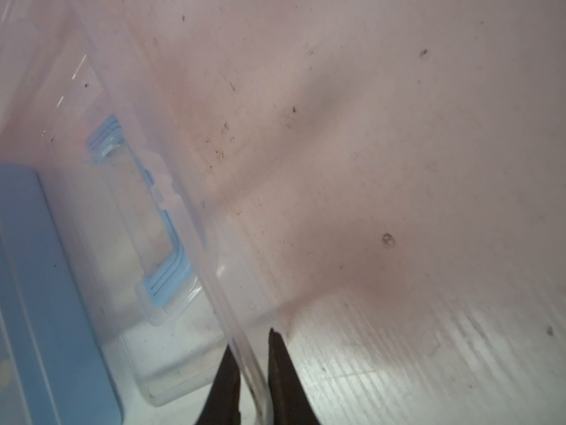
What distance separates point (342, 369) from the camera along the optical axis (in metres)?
0.118

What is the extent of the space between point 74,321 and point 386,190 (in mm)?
227

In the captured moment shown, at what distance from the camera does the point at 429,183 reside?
105mm

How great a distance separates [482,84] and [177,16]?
16.2 cm

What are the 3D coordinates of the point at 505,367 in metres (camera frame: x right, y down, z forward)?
(0.080, 0.053, 0.100)

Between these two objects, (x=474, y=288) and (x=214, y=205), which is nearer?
(x=474, y=288)

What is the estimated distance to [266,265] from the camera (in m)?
0.128

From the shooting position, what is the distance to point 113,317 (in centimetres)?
16.4

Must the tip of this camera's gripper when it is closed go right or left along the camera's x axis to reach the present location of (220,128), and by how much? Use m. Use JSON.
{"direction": "left", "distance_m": 0.023}

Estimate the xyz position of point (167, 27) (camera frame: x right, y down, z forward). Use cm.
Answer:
(-7.5, -11.2, 14.4)

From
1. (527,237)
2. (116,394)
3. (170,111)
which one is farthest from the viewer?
(116,394)

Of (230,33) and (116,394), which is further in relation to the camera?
(116,394)

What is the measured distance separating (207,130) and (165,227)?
2.51 inches

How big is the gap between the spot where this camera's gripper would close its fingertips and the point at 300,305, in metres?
0.038

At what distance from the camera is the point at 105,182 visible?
16.0 cm

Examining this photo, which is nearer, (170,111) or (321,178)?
(321,178)

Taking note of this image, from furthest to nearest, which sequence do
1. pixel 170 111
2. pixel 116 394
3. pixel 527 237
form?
pixel 116 394 → pixel 170 111 → pixel 527 237

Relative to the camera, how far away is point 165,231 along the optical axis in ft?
0.477

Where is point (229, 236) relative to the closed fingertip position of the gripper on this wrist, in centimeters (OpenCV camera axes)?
(-1.7, -3.7, 4.0)

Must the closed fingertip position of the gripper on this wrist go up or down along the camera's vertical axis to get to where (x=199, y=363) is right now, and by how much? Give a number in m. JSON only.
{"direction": "down", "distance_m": 0.038}

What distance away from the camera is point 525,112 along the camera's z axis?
96 millimetres

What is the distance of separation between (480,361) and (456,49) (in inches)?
4.41

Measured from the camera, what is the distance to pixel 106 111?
15.9 cm

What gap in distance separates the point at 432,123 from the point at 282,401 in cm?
10.7

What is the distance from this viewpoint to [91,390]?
0.501 feet

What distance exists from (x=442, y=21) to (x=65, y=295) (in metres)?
0.271

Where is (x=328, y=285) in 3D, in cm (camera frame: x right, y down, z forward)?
(2.0, 3.3, 11.9)
